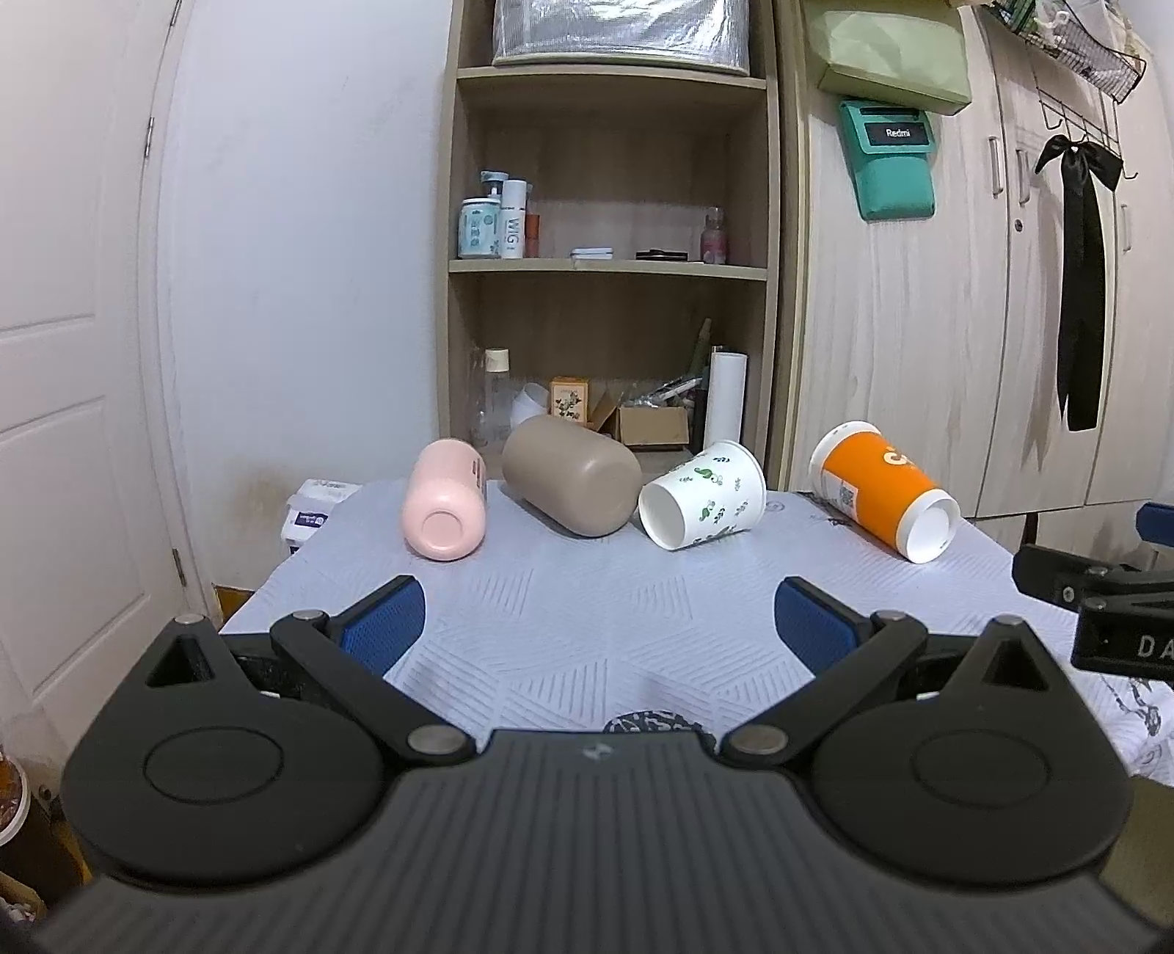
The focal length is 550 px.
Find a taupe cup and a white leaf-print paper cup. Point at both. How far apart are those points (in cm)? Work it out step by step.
Taupe cup: pixel (573, 485), depth ≈ 38.4 cm
White leaf-print paper cup: pixel (701, 496), depth ≈ 38.0 cm
Difference across the image ≈ 9.1 cm
Depth difference = 38.4 - 38.0 = 0.4 cm
Straight-line distance = sqrt(difference across the image^2 + depth difference^2) = sqrt(9.1^2 + 0.4^2) = 9.1 cm
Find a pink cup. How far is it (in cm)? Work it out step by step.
Pixel: (445, 511)
Edges: (403, 500), (486, 500)
Apparent span = 486 - 403 = 83 px
Actual span ≈ 5.6 cm
Distance = focal length * actual span / apparent span = 550 * 5.6 / 83 = 37.1 cm
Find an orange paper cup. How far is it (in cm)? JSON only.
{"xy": [885, 490], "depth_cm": 38.9}
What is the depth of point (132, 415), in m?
0.95
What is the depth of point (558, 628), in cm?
29.8
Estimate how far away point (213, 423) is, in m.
1.14
